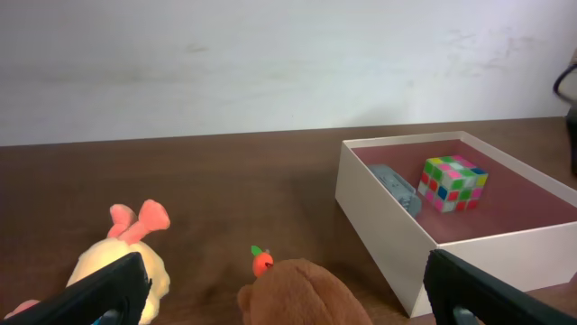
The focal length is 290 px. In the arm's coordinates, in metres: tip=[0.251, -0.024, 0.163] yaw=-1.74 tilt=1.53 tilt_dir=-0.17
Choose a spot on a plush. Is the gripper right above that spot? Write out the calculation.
Plush: at (302, 289)
Going straight down, the gripper lands: below the picture
Offset right in the picture ~ 0.012 m
Offset up in the picture ~ 0.061 m
Picture right, in the arm's axes = (cos(yaw), sin(yaw)) = (cos(-1.74), sin(-1.74)) = (-0.168, -0.986)
Picture up, in the arm's axes = (-sin(yaw), cos(yaw)) = (0.986, -0.168)
Move = offset right * picture right + offset up * picture up = 0.012 * (-0.168, -0.986) + 0.061 * (0.986, -0.168) = (0.058, -0.022) m
Goal = tip + move = (0.251, -0.024) + (0.058, -0.022) = (0.309, -0.046) m
Distance to move = sqrt(0.058**2 + (-0.022)**2) = 0.062 m
Lined up (within 0.02 m)? 0.062 >= 0.02, so no
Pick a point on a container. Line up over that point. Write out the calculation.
Container: at (379, 208)
Going straight down, the gripper lands: below the picture
Offset right in the picture ~ 0.097 m
Offset up in the picture ~ 0.177 m
Picture right, in the arm's axes = (cos(yaw), sin(yaw)) = (cos(-1.74), sin(-1.74)) = (-0.168, -0.986)
Picture up, in the arm's axes = (-sin(yaw), cos(yaw)) = (0.986, -0.168)
Move = offset right * picture right + offset up * picture up = 0.097 * (-0.168, -0.986) + 0.177 * (0.986, -0.168) = (0.158, -0.125) m
Goal = tip + move = (0.251, -0.024) + (0.158, -0.125) = (0.409, -0.149) m
Distance to move = sqrt(0.158**2 + (-0.125)**2) = 0.201 m
Lined up before the move (within 0.02 m)? 0.201 >= 0.02, so no
